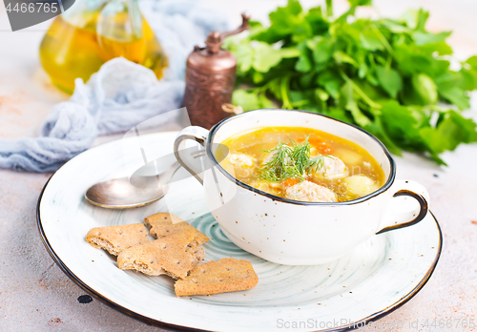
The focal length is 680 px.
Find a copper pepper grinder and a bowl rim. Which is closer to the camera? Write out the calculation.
Copper pepper grinder: pixel (211, 79), depth ≈ 61.4 cm
Bowl rim: pixel (289, 200), depth ≈ 38.3 cm
Comparison: 38.3 < 61.4
Answer: bowl rim
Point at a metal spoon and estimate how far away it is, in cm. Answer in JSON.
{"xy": [134, 190], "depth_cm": 47.8}
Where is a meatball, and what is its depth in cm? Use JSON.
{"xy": [310, 193], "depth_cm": 41.2}
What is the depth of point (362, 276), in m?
0.42
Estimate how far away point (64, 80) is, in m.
0.65
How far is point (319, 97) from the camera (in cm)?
65.6
